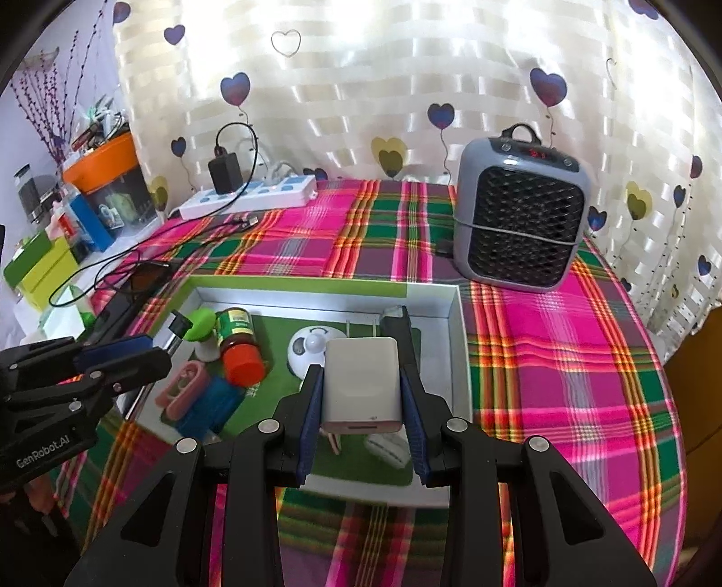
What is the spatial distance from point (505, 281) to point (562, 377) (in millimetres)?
98

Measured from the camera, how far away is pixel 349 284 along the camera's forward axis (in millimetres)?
206

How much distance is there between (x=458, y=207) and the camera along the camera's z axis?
0.208m

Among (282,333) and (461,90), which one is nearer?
(282,333)

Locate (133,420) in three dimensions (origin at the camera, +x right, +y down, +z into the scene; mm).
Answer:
(-182, 95, 154)

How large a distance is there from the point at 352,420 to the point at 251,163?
0.515 meters

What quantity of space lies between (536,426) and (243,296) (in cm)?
25.4

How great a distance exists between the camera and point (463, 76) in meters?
0.285

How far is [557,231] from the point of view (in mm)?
173

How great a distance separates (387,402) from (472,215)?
0.164m

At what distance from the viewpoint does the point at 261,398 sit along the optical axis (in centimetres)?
17.6

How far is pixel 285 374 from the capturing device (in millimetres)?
189

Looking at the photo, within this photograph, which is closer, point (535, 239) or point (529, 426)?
point (529, 426)

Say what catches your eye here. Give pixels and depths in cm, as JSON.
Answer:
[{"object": "red-capped jar", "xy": [239, 343], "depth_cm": 17.4}, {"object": "green-rimmed white box", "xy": [456, 334], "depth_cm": 17.9}, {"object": "white power strip", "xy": [248, 197], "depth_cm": 38.8}, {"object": "grey heater", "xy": [519, 217], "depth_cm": 18.2}, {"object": "white round gadget", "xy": [309, 350], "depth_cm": 17.9}, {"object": "white charger plug", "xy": [361, 384], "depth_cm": 10.7}]

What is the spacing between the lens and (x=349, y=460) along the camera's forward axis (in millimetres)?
144

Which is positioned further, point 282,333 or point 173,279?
point 173,279

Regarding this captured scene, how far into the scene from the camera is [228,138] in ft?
1.377

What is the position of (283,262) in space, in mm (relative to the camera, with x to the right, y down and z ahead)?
(-82, -44, 289)
